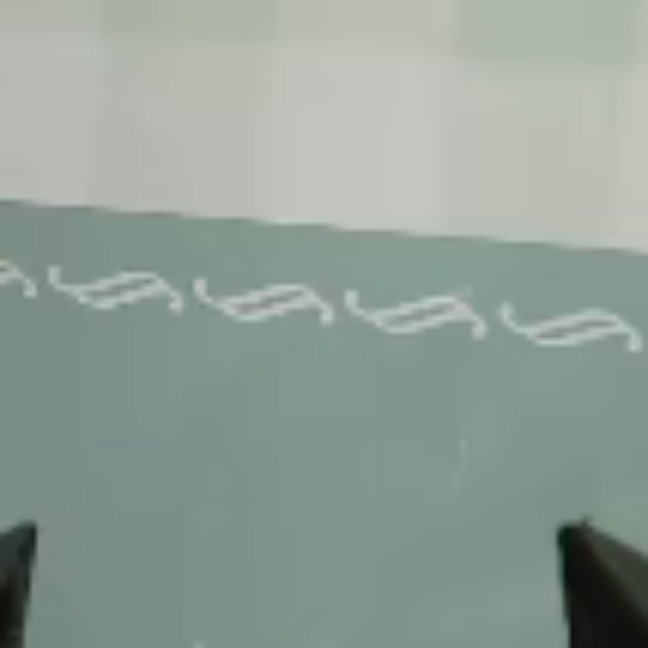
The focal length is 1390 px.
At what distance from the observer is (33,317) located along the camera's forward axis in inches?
13.55

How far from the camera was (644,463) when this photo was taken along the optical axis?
343 mm

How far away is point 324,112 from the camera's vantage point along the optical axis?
1.076 ft

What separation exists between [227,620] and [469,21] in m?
0.163

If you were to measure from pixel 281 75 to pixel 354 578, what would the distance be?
0.420 feet

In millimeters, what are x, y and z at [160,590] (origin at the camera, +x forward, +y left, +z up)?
(359, 42, -69)

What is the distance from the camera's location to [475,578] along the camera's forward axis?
0.353m

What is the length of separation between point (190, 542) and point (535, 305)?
4.18 inches

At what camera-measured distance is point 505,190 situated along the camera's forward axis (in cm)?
33.0

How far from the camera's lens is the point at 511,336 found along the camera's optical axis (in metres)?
0.338

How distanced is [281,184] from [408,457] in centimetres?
7.5

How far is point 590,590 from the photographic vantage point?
0.184 metres

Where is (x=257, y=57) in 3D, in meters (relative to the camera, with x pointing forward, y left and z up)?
(0.326, 0.016, 0.063)

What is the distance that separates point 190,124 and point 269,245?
0.114ft

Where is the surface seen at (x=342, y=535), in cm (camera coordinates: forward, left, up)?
(35.3, -0.5, -5.4)

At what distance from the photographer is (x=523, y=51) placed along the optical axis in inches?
12.66

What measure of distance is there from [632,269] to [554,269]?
1.8 cm

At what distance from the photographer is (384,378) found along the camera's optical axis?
0.343 meters
